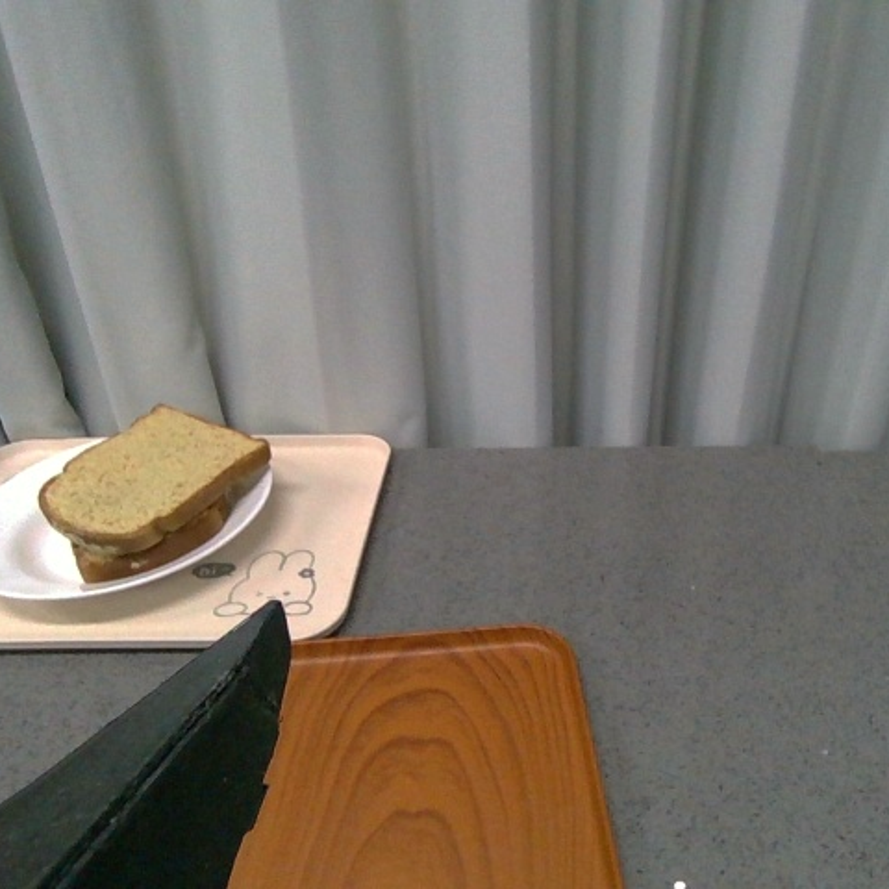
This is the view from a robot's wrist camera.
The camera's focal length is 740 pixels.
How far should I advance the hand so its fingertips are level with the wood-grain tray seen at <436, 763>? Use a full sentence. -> For the fingertips to be even with the wood-grain tray seen at <436, 763>, the arm must advance 7.5 inches.
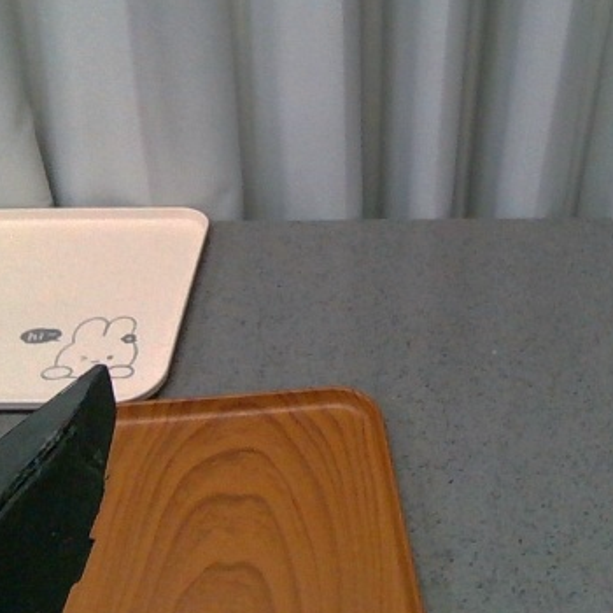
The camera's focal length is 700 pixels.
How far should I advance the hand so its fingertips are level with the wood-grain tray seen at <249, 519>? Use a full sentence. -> For the fingertips to be even with the wood-grain tray seen at <249, 519>, the arm must advance 7.5 inches.
